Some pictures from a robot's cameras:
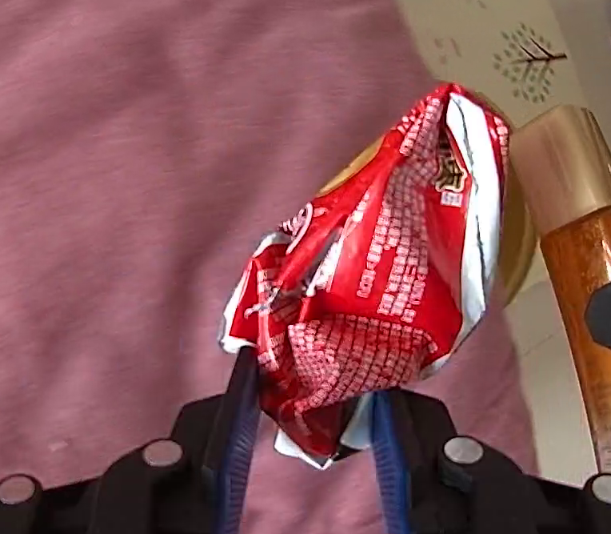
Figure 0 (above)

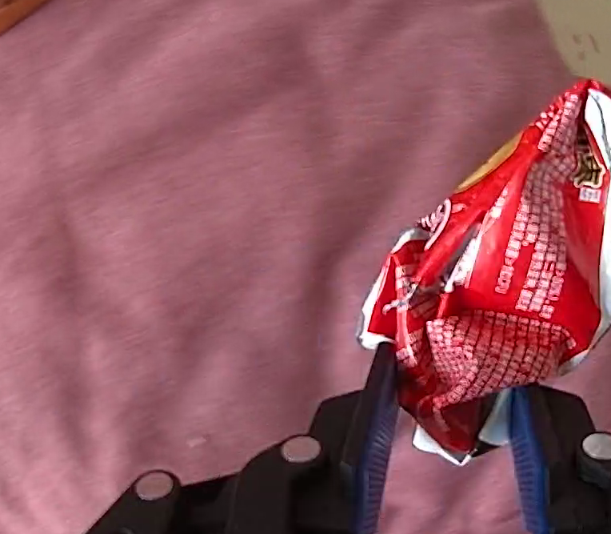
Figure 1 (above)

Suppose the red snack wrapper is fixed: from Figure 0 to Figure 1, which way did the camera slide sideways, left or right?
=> left
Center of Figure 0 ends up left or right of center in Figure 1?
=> right
